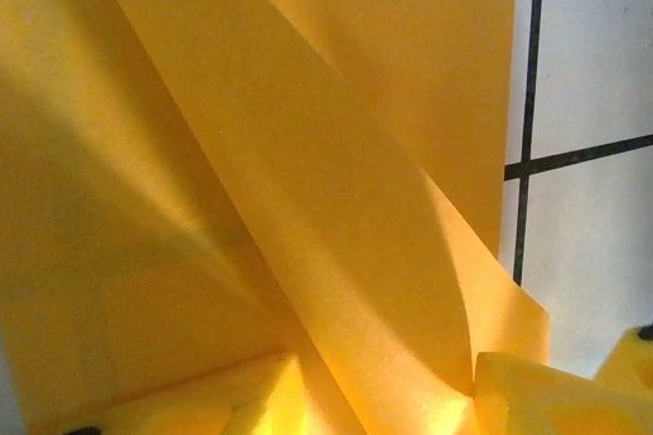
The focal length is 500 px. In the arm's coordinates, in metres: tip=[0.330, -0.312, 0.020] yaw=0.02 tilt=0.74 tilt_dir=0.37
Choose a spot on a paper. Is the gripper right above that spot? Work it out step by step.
Paper: pixel (293, 202)
Spot straight below the gripper: (385, 374)
Gap right in the image ~ -0.020 m
Gap up in the image ~ 0.037 m
Image right, in the arm's axes = (cos(yaw), sin(yaw)) = (cos(0.02), sin(0.02)) = (1.000, 0.020)
Image up, in the arm's axes = (-sin(yaw), cos(yaw)) = (-0.020, 1.000)
Move = gap right * image right + gap up * image up = -0.020 * (1.000, 0.020) + 0.037 * (-0.020, 1.000) = (-0.021, 0.037) m
Goal = tip + move = (0.330, -0.312) + (-0.021, 0.037) = (0.309, -0.275) m
Distance to move = sqrt((-0.021)**2 + 0.037**2) = 0.043 m
Lined up (within 0.02 m)? 0.043 >= 0.02, so no
